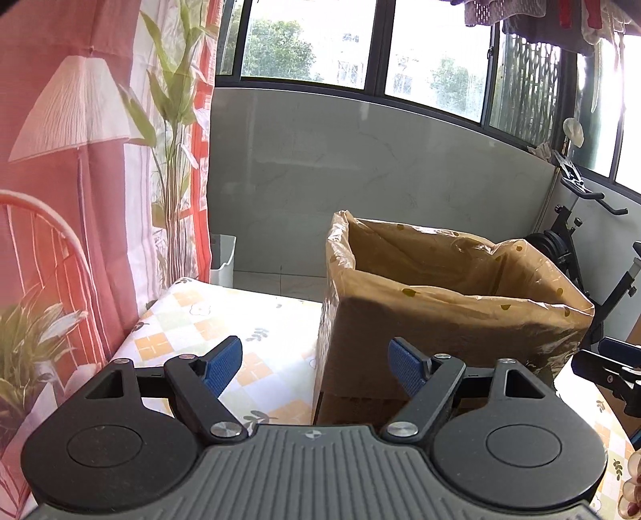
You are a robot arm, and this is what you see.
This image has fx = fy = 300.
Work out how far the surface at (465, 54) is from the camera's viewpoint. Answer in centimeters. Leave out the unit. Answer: 127.7
